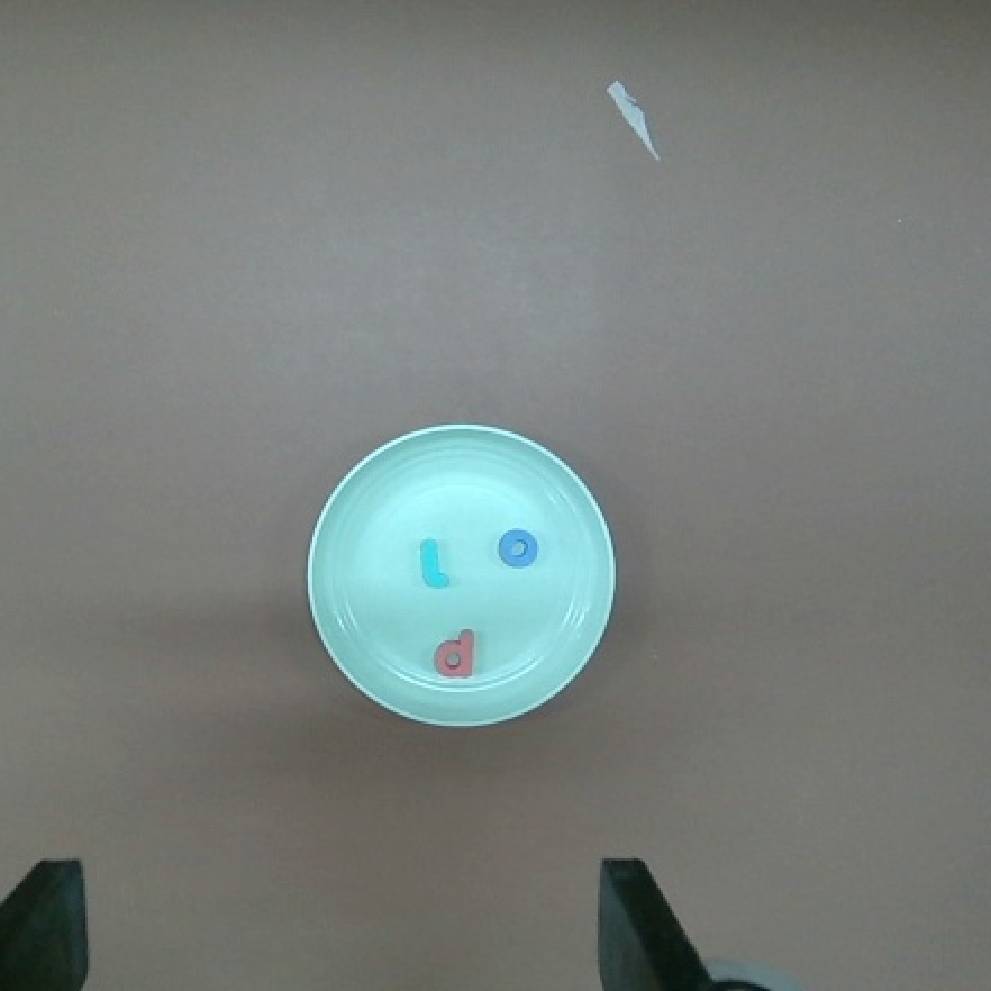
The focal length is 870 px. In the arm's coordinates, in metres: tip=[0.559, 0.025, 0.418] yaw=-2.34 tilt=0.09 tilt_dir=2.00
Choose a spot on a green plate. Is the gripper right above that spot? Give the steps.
Green plate: pixel (461, 551)
Where the gripper would land: (404, 538)
Gap right in the picture ≈ 0.037 m
Gap up in the picture ≈ -0.010 m
Picture right, in the arm's axes = (cos(yaw), sin(yaw)) = (cos(-2.34), sin(-2.34)) = (-0.696, -0.718)
Picture up, in the arm's axes = (-sin(yaw), cos(yaw)) = (0.718, -0.696)
Move = gap right * picture right + gap up * picture up = 0.037 * (-0.696, -0.718) + (-0.010) * (0.718, -0.696) = (-0.033, -0.020) m
Goal = tip + move = (0.559, 0.025) + (-0.033, -0.020) = (0.526, 0.005) m
Distance to move = sqrt((-0.033)^2 + (-0.020)^2) = 0.039 m
Lined up (within 0.02 m)? 0.039 >= 0.02, so no
